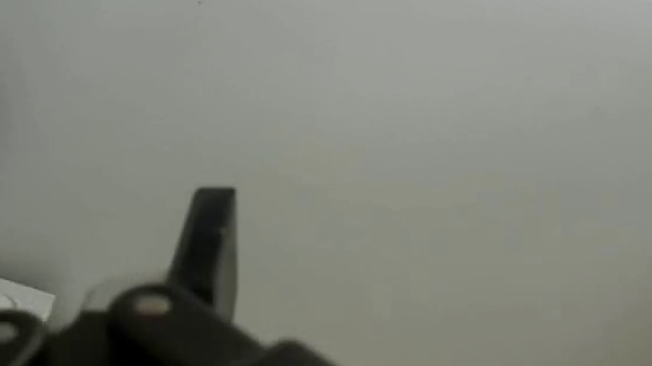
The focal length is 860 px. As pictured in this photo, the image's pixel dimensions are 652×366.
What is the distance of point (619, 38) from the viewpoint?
0.49 meters

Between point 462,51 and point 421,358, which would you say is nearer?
point 462,51

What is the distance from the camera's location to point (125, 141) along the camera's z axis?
1.679ft

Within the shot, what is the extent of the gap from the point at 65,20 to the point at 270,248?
18.3cm

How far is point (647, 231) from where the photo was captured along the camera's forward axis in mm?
533

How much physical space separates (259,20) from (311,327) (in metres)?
0.20

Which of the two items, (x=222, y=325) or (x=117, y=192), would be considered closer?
(x=222, y=325)

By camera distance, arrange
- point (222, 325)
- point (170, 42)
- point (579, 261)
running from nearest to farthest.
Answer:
1. point (222, 325)
2. point (170, 42)
3. point (579, 261)

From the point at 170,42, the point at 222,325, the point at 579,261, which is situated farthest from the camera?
the point at 579,261

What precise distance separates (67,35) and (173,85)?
67 mm

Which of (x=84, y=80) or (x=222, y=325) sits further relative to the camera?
(x=84, y=80)

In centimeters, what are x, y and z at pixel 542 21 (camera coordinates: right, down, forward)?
(12.2, -9.1, 48.7)

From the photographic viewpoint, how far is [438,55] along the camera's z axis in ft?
1.62

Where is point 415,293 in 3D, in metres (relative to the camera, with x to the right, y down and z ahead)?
(0.056, 0.069, 0.547)

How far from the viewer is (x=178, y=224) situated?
1.741 ft

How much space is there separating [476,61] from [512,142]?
54 mm

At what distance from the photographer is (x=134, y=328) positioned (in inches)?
4.35

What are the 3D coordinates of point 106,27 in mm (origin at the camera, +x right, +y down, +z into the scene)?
(-126, -89, 488)

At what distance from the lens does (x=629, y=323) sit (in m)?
0.56

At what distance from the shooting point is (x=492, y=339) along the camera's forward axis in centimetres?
55.9

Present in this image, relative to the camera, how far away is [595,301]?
550mm

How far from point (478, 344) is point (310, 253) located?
0.12 metres

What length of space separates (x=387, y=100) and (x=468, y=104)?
0.05m
